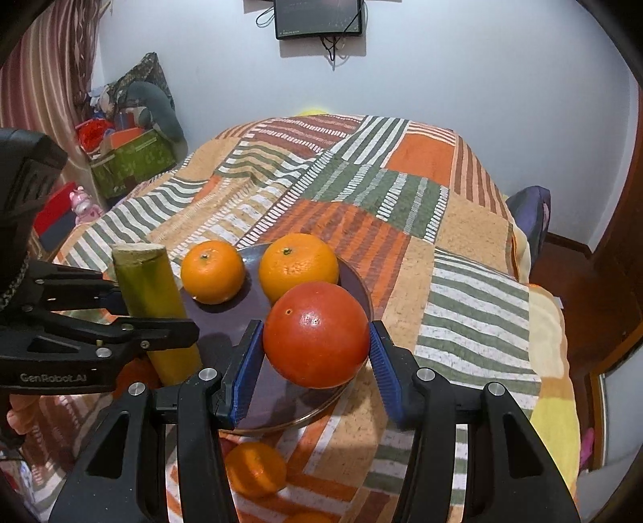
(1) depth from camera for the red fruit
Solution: roughly 9.2 cm
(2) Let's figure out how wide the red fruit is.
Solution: roughly 4.7 cm
